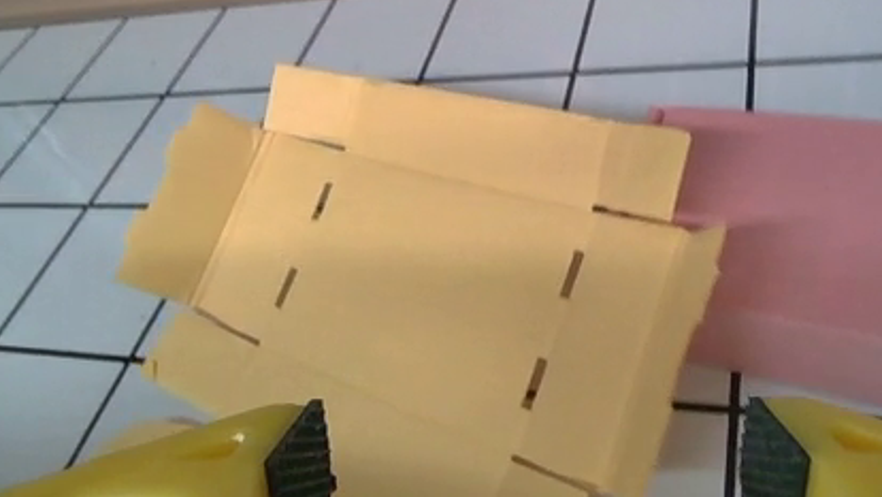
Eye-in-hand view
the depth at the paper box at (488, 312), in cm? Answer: 34.9cm.
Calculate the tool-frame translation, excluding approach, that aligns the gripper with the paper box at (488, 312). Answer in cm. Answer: 1.4cm left, 14.9cm down.
